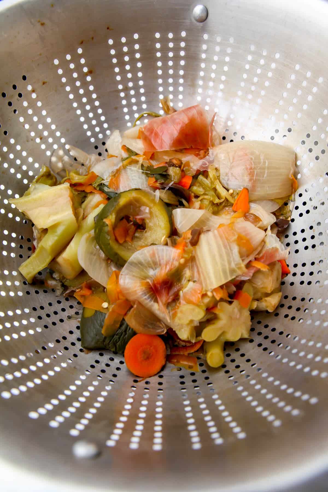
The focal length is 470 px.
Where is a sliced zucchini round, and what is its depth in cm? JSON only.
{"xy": [132, 210], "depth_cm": 30.4}
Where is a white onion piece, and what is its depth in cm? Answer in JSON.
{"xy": [257, 167], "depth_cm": 31.7}
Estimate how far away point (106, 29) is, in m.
0.340
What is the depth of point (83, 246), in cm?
30.0
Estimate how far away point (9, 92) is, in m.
0.324
